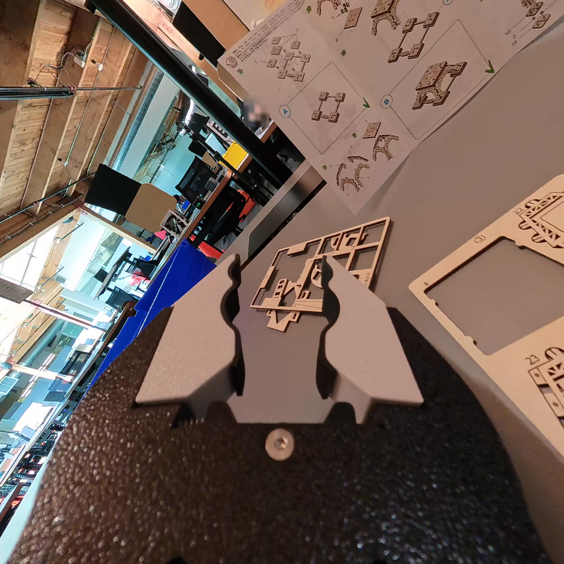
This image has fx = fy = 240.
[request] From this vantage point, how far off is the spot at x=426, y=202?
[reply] 0.18m.
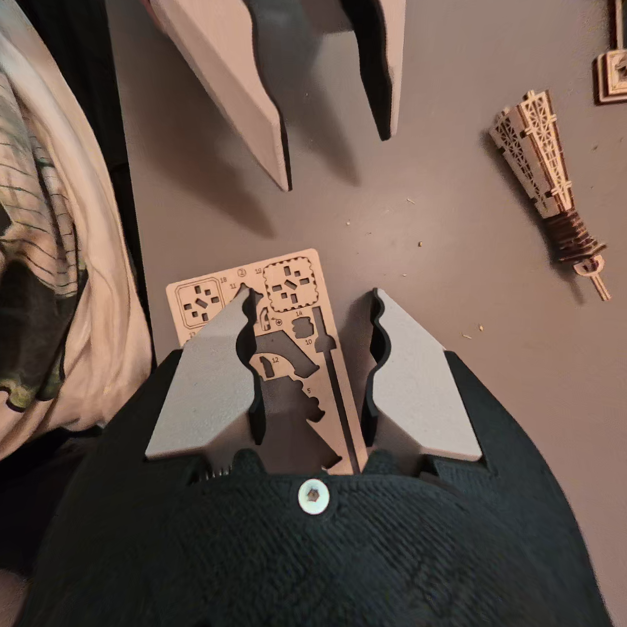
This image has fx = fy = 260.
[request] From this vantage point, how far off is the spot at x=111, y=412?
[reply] 0.22m.
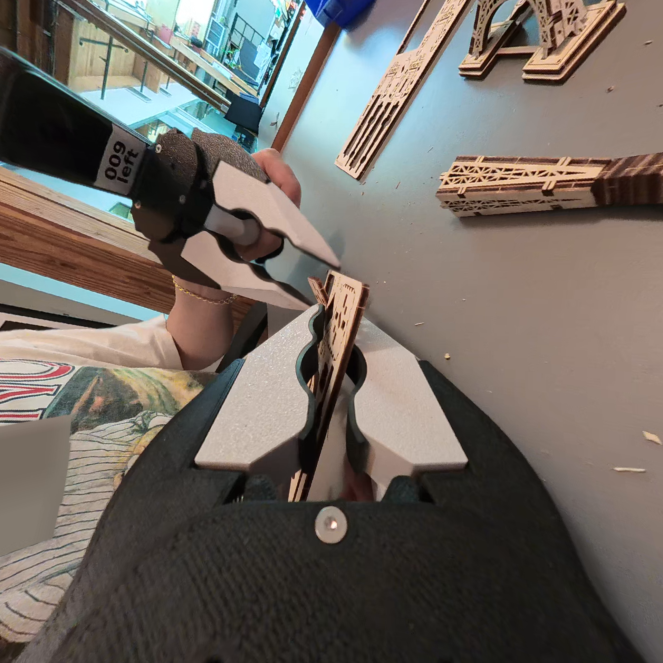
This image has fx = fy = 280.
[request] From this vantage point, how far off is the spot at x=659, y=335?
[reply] 0.07m.
